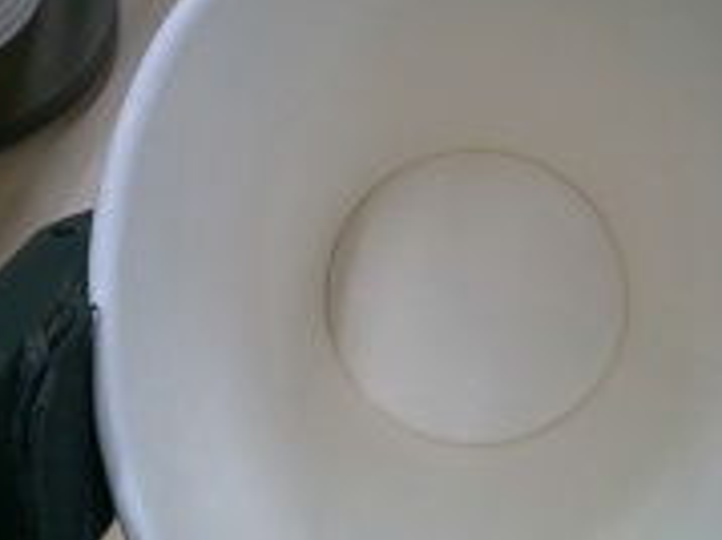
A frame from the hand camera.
From the camera, the cup at (477,292) is more distant than point (659,340) by 27 millimeters.
Comparing how far point (54,126) and point (175,388) are from the camera, the farther is point (54,126).
The nearer to the camera, of point (304,409) and point (437,272), is point (304,409).
Taking depth into account, the cup at (477,292) and point (437,272) are 7 millimeters apart.
The scene depth at point (328,203) is 125 millimeters.
